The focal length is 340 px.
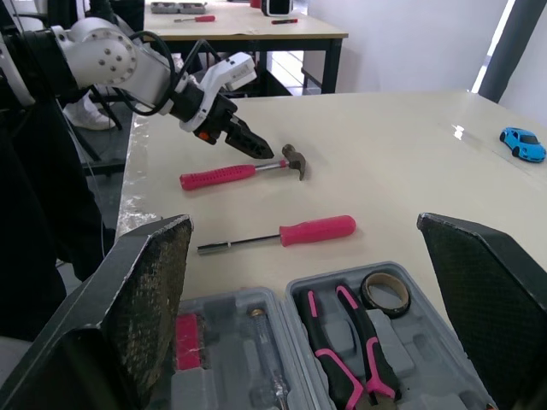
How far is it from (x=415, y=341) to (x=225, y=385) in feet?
0.499

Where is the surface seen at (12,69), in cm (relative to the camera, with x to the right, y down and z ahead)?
(-23.3, -12.1, 29.3)

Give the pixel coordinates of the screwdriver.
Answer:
(291, 232)

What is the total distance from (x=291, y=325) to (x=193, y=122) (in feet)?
0.854

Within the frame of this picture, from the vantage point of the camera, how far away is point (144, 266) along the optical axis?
0.067 m

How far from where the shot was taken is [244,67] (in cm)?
39.8

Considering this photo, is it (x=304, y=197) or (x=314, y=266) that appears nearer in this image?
(x=314, y=266)

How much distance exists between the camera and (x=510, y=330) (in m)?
0.064

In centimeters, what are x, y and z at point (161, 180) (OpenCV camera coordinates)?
(-15.0, -3.4, 44.1)

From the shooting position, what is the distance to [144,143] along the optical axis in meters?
0.520

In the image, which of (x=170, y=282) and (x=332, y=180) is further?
(x=332, y=180)

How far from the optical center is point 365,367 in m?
0.239

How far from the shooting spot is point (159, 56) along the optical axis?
1.181 ft

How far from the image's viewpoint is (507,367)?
66 millimetres

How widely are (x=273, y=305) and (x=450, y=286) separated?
0.666ft

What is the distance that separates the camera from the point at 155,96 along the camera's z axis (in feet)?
1.211

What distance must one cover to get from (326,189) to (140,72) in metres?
0.258

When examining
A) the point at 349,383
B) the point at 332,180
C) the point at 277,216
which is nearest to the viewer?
the point at 349,383
